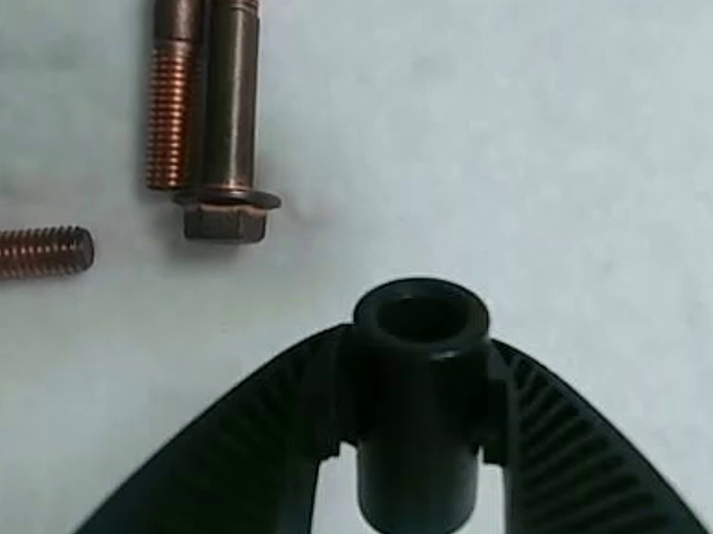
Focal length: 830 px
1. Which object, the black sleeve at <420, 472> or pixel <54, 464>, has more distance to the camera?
My answer is pixel <54, 464>.
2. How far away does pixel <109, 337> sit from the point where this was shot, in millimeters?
About 175 mm.
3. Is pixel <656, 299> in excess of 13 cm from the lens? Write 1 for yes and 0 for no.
1
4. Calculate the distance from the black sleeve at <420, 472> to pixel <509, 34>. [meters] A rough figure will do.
Best guess: 0.09 m.
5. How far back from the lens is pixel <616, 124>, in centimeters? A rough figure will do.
About 17 cm from the camera.
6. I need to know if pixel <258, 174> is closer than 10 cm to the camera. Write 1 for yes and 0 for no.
0
